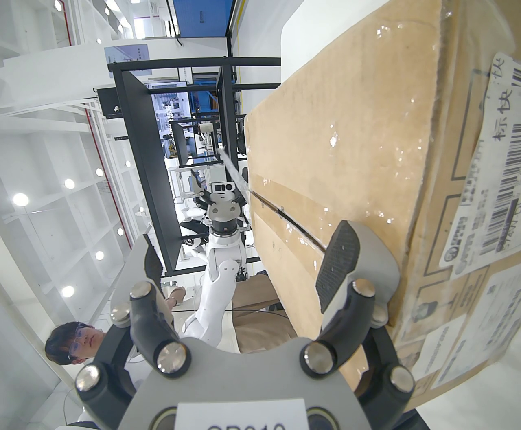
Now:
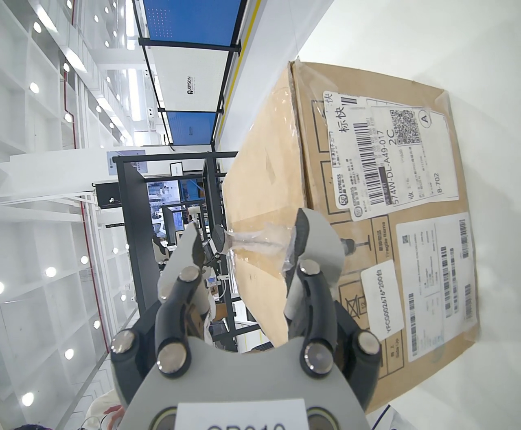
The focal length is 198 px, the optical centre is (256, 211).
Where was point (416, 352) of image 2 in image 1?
[440, 382]
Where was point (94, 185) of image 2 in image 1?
[96, 91]
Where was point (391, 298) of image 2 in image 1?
[445, 348]
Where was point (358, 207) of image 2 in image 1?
[464, 262]
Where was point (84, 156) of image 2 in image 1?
[81, 55]
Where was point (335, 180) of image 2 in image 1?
[454, 226]
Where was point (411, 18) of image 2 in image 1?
out of view
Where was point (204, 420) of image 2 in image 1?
on the gripper
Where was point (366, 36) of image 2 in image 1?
out of view
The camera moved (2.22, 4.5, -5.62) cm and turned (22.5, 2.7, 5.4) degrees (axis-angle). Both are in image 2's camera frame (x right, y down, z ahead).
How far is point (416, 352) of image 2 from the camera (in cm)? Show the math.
In image 1: (440, 382)
Lens distortion: too large to triangulate
Depth ≈ 13.3 cm
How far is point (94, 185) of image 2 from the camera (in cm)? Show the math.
In image 1: (96, 91)
Lens distortion: too large to triangulate
Depth ≈ 290.2 cm
